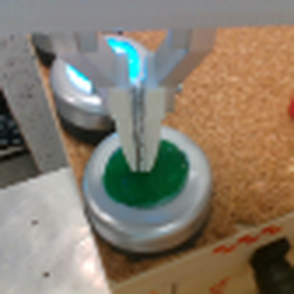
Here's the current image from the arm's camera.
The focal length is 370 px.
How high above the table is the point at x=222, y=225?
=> 0mm
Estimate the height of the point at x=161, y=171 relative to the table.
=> 39mm
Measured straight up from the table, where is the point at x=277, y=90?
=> 0mm
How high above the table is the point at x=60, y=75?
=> 40mm
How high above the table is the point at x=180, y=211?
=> 34mm
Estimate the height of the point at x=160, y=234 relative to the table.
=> 29mm
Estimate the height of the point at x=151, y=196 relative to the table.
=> 39mm
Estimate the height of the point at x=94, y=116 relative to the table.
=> 29mm
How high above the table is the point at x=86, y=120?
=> 25mm
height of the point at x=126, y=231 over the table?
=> 31mm
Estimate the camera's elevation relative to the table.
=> 195mm
